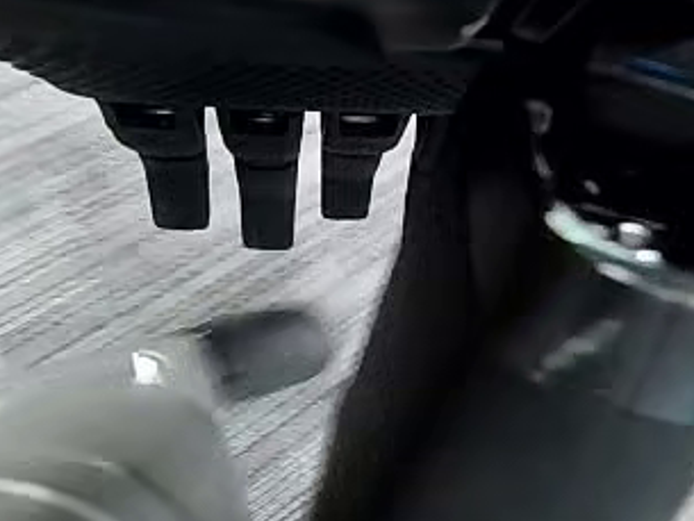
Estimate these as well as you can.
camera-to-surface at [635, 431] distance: 0.067 metres.
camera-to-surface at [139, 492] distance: 0.168 metres.
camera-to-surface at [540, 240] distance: 0.063 metres.
